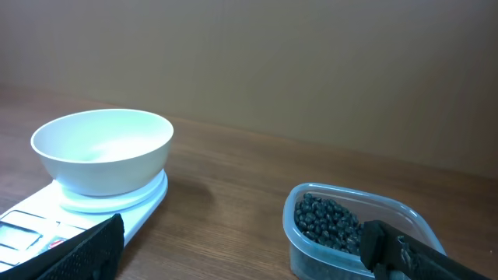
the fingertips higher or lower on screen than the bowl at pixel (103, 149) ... lower
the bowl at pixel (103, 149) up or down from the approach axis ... down
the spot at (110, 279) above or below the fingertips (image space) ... below
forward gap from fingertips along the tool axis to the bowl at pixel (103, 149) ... 28.0 cm
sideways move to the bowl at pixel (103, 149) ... left by 22.8 cm
